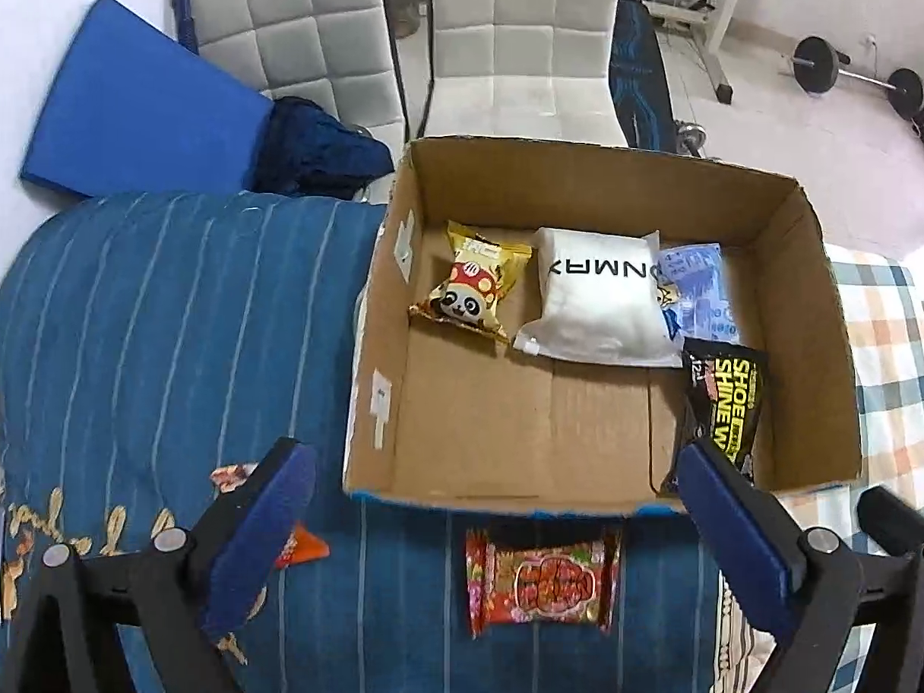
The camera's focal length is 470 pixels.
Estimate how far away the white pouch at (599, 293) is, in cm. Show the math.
Actual size ≈ 10.1 cm
Edges: (596, 363), (603, 234)
Size in the image = √((603 - 596)² + (363 - 234)²) = 129 px
Distance from the camera = focal length · actual size / size in the image = 470 · 10.1 / 129 = 36.8 cm
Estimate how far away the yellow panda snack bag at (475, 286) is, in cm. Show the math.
Actual size ≈ 6.8 cm
Edges: (463, 326), (491, 241)
Size in the image = √((491 - 463)² + (326 - 241)²) = 89 px
Distance from the camera = focal length · actual size / size in the image = 470 · 6.8 / 89 = 35.9 cm
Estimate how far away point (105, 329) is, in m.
0.346
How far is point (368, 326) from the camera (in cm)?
27.7
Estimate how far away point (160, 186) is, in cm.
55.5
